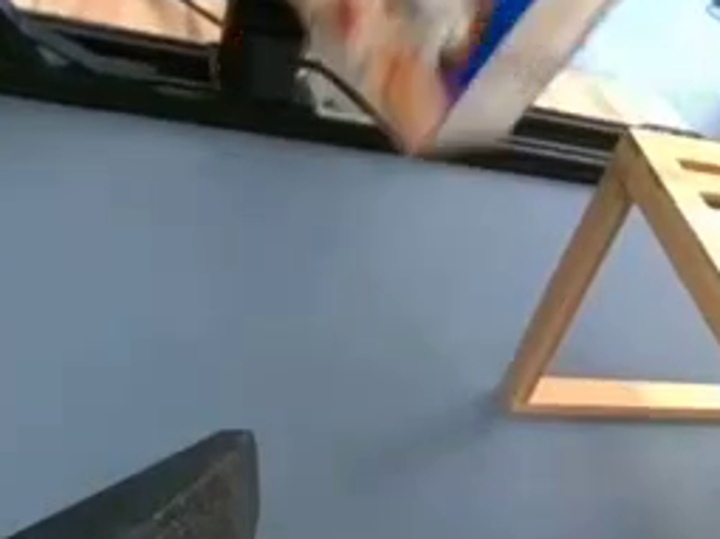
Q1. How far away does point (x=77, y=1) sit from the point where this was shot?
A1. About 648 mm from the camera.

Q2. depth from camera for point (x=300, y=537)
A2. Close to 383 mm.

Q3. Can you measure point (x=300, y=537) to point (x=77, y=122)?
A3. Estimated: 299 mm.

